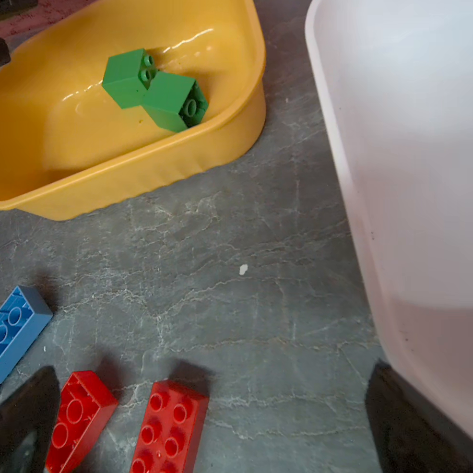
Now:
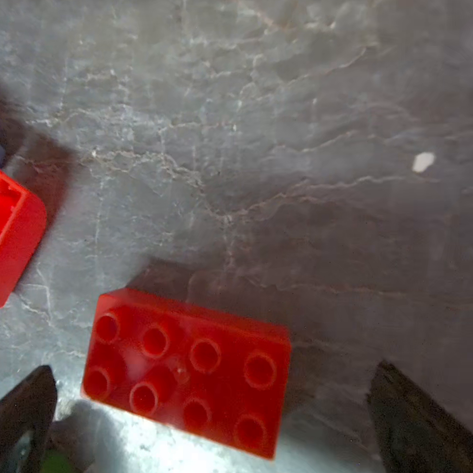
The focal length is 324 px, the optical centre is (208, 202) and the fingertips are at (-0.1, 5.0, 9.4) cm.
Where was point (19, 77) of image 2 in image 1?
[55, 263]
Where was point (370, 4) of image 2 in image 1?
[211, 197]
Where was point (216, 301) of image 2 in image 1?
[156, 364]
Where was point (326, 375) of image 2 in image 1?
[213, 394]
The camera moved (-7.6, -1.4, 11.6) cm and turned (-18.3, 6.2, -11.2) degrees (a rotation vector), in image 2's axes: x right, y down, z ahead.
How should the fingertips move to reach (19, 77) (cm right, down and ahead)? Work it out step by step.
In image 1: (55, 263)
Lens distortion: small, but non-square pixels can throw off triangulation
Depth ≈ 14.9 cm
Right of the camera ≈ -8.7 cm
Down from the camera ≈ -5.4 cm
From the fingertips = (right, down, depth) - fingertips = (-8.7, -5.4, 14.9) - (-0.1, 5.0, 9.4) = (-8.6, -10.4, 5.5) cm
Between the fingers? no
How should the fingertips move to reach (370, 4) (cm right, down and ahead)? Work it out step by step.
In image 1: (211, 197)
Lens distortion: small
Without the rotation = (211, 197) rotated by (18.3, -6.2, 11.2) degrees = (186, 87)
Disparity in x = 186 - 370 = -184 px
Pixels from centre = 186 - 208 = -22 px
Depth = (focal length * move right - pixels from centre * move ahead) / disparity = (324 * (-7.6) - (-22) * 11.6) / (-184) = (-2462.4 - (-255.2)) / (-184) = -2207.2 / (-184) = 12.0 cm
Right of the camera ≈ 6.0 cm
Down from the camera ≈ -6.9 cm
From the fingertips = (right, down, depth) - fingertips = (6.0, -6.9, 12.0) - (-0.1, 5.0, 9.4) = (6.1, -11.9, 2.6) cm
Between the fingers? no
